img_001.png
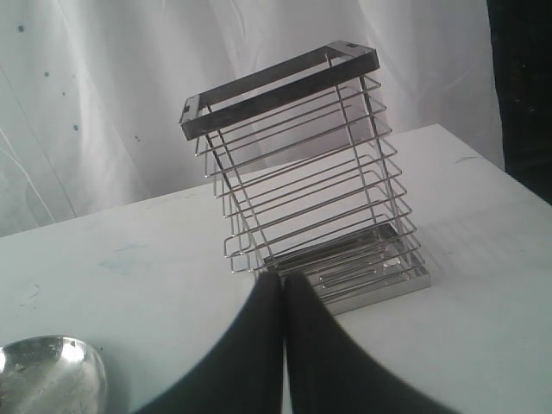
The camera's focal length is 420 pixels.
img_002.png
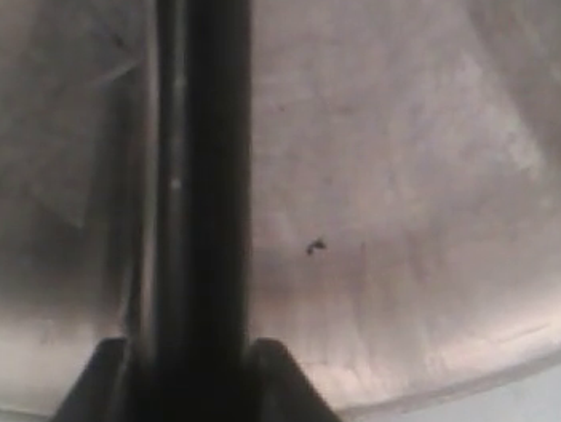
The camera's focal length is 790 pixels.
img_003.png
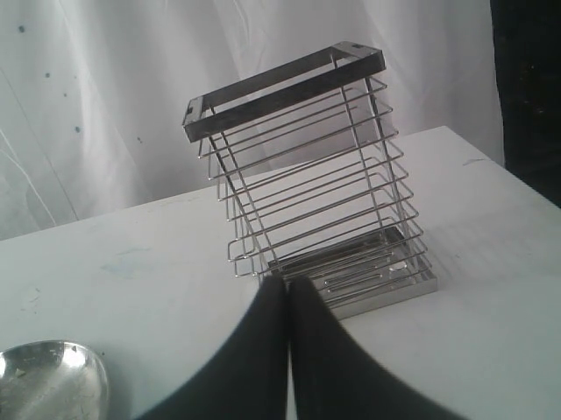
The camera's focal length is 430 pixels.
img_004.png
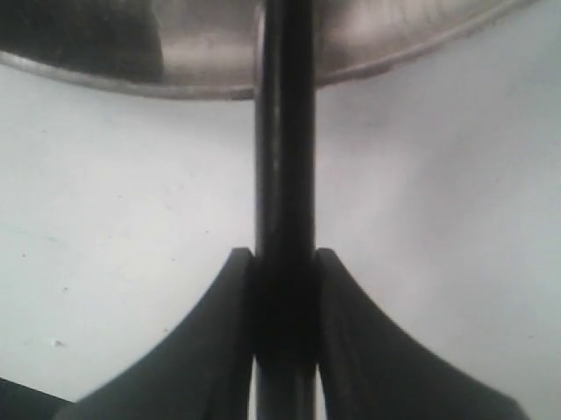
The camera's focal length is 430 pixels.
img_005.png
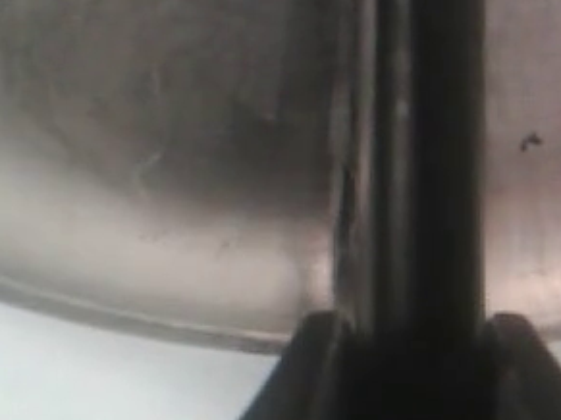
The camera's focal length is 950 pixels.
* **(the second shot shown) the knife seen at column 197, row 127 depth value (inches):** 4.3
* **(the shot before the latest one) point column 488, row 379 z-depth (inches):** 7.6
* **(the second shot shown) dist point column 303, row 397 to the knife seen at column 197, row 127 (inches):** 1.6
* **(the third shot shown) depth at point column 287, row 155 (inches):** 31.0
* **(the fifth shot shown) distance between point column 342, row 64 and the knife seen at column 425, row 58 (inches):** 0.7
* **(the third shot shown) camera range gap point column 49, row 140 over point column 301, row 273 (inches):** 12.4
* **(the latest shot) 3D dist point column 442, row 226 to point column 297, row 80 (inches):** 1.2
